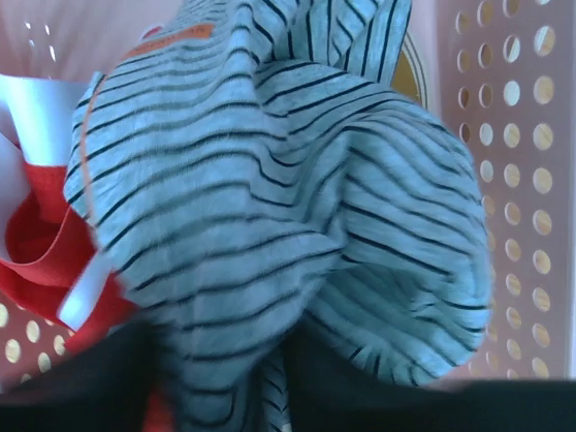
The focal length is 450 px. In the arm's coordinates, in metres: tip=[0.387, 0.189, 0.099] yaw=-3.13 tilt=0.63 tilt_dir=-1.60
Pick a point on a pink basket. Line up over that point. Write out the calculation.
Pink basket: at (501, 54)
Where the gripper would land: (219, 303)
Error right in the image: about 0.103 m
Error up in the image: about 0.084 m
Image right, in the arm's axes = (cos(yaw), sin(yaw)) = (cos(-3.13), sin(-3.13)) = (-1.000, -0.012)
Image up, in the arm's axes = (-sin(yaw), cos(yaw)) = (0.012, -1.000)
Move = error right * image right + error up * image up = 0.103 * (-1.000, -0.012) + 0.084 * (0.012, -1.000) = (-0.102, -0.085) m
Goal = tip + move = (0.387, 0.189) + (-0.102, -0.085) = (0.285, 0.104) m
Length of the move = sqrt((-0.102)^2 + (-0.085)^2) = 0.133 m
Already lined up (within 0.02 m)? 0.133 >= 0.02, so no
